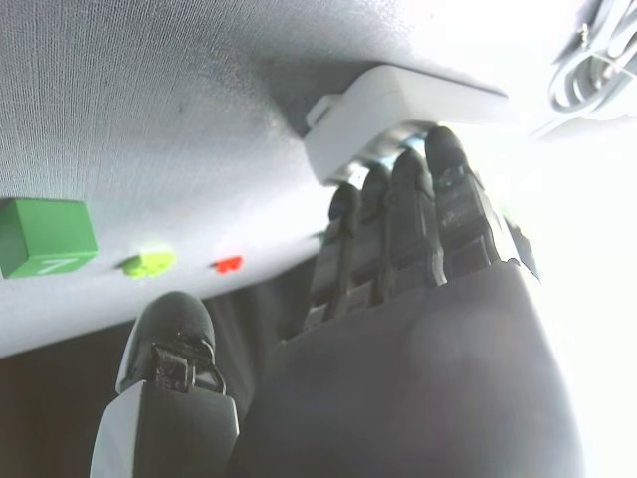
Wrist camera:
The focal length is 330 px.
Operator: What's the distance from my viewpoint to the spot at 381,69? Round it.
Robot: 18cm
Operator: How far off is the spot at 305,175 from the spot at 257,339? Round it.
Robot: 75cm
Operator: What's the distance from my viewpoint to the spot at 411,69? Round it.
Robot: 19cm
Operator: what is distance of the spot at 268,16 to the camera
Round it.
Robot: 12cm
